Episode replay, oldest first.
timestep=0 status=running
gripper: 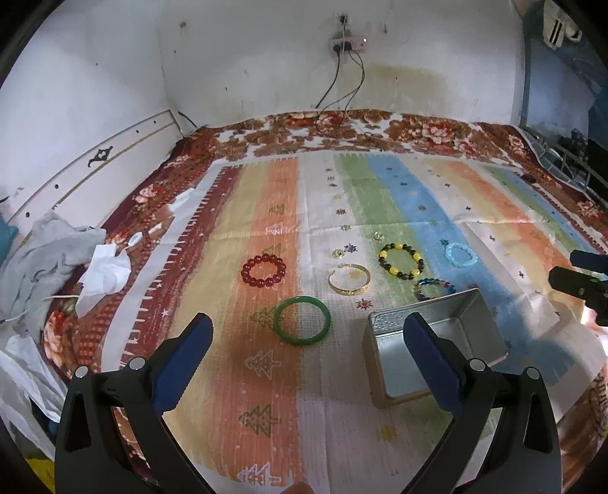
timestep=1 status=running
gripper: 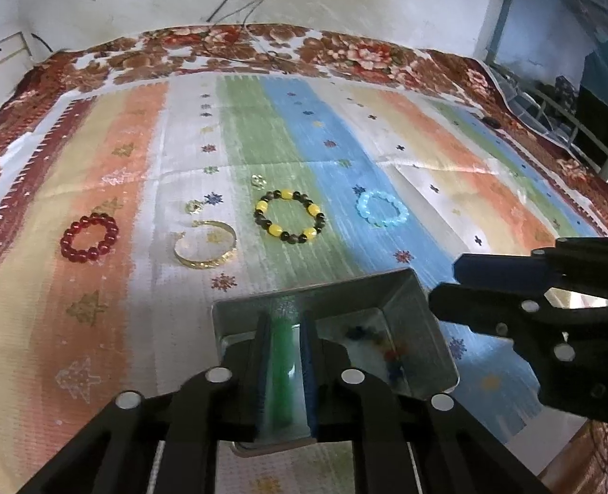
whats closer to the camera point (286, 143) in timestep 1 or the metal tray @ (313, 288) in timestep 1 That would be the metal tray @ (313, 288) in timestep 1.
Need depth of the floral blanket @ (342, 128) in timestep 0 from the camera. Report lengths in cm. Estimated at 95.1 cm.
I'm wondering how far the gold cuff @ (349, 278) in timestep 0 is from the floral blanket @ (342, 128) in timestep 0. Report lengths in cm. Somewhere around 85.0 cm.
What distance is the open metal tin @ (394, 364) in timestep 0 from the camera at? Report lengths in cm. That's 23.7 cm.
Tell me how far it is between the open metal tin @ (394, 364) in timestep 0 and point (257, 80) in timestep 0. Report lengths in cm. Approximately 127.5 cm.
